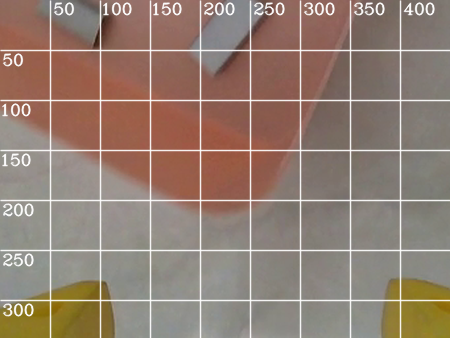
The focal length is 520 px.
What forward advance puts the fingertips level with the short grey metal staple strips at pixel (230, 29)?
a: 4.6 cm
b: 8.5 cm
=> b
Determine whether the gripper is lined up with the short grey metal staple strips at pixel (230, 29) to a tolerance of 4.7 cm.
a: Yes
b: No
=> a
